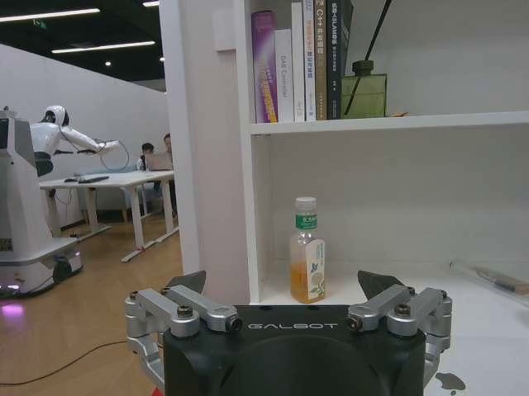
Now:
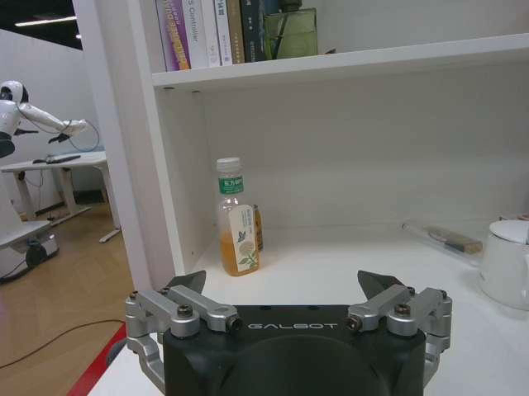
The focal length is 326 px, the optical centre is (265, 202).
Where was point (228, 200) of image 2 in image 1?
[303, 235]
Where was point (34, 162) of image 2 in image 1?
[65, 180]
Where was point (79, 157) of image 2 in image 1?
[108, 177]
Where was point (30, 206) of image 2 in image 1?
[56, 223]
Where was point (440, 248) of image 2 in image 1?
[491, 287]
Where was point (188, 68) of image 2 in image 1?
[276, 119]
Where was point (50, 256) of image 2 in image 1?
[74, 272]
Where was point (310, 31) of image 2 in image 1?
[380, 92]
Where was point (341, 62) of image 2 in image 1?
[416, 124]
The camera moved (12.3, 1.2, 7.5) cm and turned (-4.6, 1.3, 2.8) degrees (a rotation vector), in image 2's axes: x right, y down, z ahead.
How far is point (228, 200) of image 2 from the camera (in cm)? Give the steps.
In image 1: (303, 235)
Lens distortion: small
With the camera's turn undone = (303, 235) rotated by (4.6, -1.3, -2.8) degrees = (296, 207)
Parallax in x = 296 - 228 = 68 px
Pixels from centre = 296 - 265 = 31 px
Depth = (focal length · move right - pixels from centre · move ahead) / parallax = (326 · 12.3 - 31 · 7.5) / 68 = (4009.8 - 232.5) / 68 = 3777.3 / 68 = 55.5 cm
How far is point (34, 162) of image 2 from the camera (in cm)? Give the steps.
In image 1: (65, 180)
Lens distortion: small
With the camera's turn undone = (65, 180) rotated by (4.6, -1.3, -2.8) degrees = (52, 163)
Parallax in x = 52 - 34 = 18 px
Pixels from centre = 52 - 265 = -213 px
Depth = (focal length · move right - pixels from centre · move ahead) / parallax = (326 · 12.3 - (-213) · 7.5) / 18 = (4009.8 - (-1597.5)) / 18 = 5607.3 / 18 = 311.5 cm
